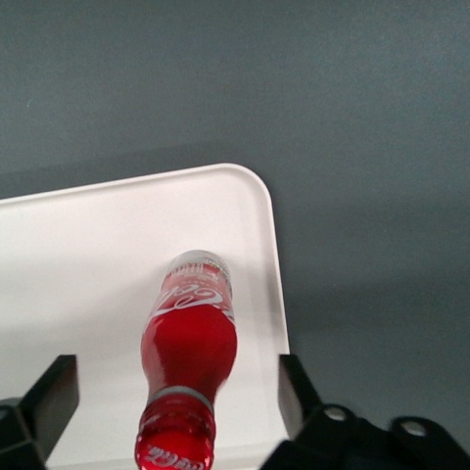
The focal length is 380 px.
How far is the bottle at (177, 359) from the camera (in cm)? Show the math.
Actual size ≈ 4.4 cm
Edge pixels: (142, 358), (232, 363)
Apparent size = √((232 − 142)² + (363 − 358)²) = 90 px
Depth = focal length × actual size ÷ apparent size = 380 × 4.4 ÷ 90 = 18.6 cm
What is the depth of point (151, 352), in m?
0.174
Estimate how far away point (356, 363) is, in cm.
32.2
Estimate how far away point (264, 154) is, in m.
0.290
